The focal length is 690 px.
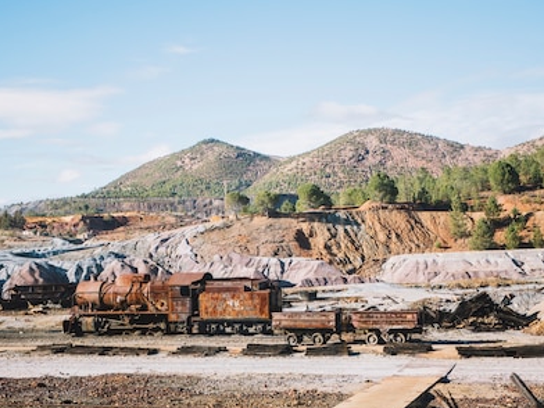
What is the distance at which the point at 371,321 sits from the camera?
33.2 metres

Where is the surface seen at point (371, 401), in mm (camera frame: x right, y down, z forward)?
(3028, 6038, 21227)

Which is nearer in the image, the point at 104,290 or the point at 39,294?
the point at 104,290

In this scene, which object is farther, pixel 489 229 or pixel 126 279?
pixel 489 229

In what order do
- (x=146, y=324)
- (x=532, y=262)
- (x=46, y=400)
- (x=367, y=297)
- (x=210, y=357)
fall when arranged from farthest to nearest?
(x=532, y=262) > (x=367, y=297) > (x=146, y=324) > (x=210, y=357) > (x=46, y=400)

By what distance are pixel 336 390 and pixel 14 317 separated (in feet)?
119

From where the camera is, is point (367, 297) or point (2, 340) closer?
point (2, 340)

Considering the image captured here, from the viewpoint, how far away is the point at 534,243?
76.7 meters

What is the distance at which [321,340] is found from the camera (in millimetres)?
33656

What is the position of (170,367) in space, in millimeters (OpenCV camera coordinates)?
(-4386, 7011, 29850)

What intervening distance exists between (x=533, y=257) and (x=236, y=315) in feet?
142

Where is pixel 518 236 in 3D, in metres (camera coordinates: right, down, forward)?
(27.81, 3.69, 78.30)

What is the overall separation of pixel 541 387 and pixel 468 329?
14764 mm

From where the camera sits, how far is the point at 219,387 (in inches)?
994

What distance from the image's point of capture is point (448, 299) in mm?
51404

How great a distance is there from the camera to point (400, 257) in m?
76.1

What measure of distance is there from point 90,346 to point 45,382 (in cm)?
897

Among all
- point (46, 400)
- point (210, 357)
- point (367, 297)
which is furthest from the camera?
point (367, 297)

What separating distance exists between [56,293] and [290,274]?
23.9 metres

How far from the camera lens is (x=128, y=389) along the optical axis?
25533mm

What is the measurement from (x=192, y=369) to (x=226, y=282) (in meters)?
10.2

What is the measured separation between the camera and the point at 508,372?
2537 centimetres

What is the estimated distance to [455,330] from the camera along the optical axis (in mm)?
36954
